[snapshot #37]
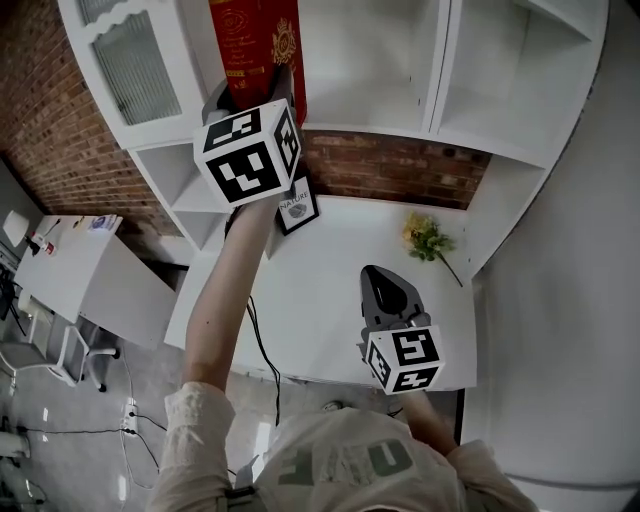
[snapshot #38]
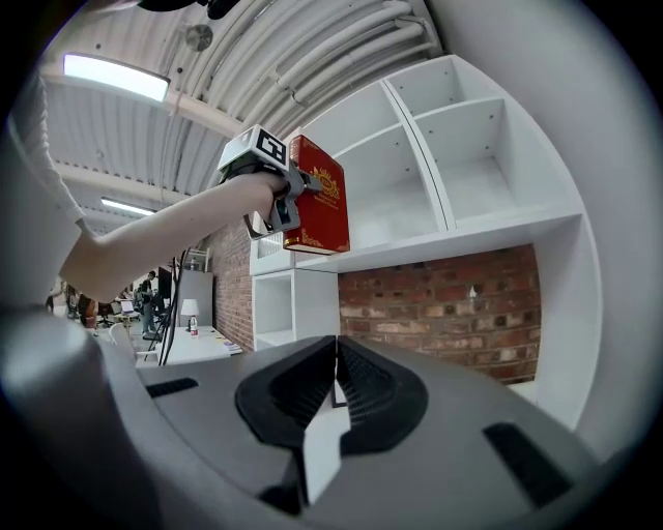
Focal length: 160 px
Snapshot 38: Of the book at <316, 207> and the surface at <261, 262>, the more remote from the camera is the surface at <261, 262>.
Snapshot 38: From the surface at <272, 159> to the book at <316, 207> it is 5.7in.
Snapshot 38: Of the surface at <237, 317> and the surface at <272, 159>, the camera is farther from the surface at <237, 317>.
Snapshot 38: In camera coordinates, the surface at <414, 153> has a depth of 11.7in.
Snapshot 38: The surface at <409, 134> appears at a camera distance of 11.8in.
